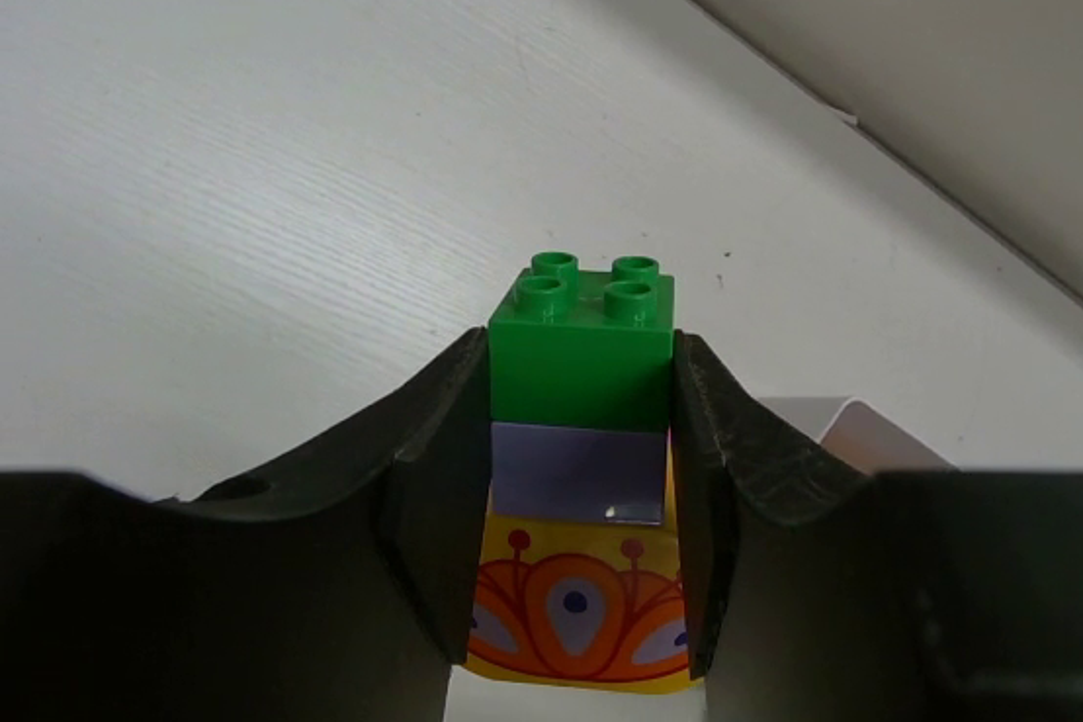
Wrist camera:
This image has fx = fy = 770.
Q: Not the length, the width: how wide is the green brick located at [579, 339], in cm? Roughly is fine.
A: 3 cm
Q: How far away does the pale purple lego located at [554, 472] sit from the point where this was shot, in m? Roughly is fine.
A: 0.14 m
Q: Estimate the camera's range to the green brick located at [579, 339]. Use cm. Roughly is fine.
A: 13 cm
